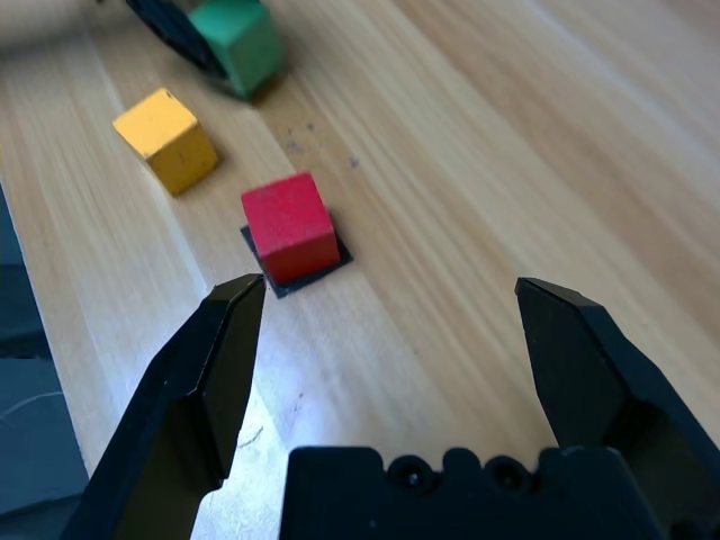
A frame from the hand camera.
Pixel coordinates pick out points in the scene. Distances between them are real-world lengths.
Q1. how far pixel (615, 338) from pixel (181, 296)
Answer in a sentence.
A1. distance from pixel (615, 338) to pixel (181, 296) is roughly 224 mm

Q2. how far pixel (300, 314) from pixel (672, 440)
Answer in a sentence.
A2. distance from pixel (300, 314) to pixel (672, 440) is roughly 191 mm

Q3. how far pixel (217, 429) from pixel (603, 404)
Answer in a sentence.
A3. distance from pixel (217, 429) to pixel (603, 404) is roughly 76 mm

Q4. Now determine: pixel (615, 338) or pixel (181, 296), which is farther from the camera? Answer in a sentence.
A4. Between pixel (615, 338) and pixel (181, 296), the one lying at greater depth is pixel (181, 296).

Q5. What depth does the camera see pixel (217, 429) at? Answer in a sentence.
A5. The distance from the camera to pixel (217, 429) comes out to 90 mm.

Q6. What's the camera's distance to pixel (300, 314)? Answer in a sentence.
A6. Measured from the camera, pixel (300, 314) is 245 mm away.

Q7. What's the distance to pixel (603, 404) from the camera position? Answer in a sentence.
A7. Pixel (603, 404) is at a depth of 84 mm.

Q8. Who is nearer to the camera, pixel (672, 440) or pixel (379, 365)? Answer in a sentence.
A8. Of pixel (379, 365) and pixel (672, 440), the one nearer the lens is pixel (672, 440).

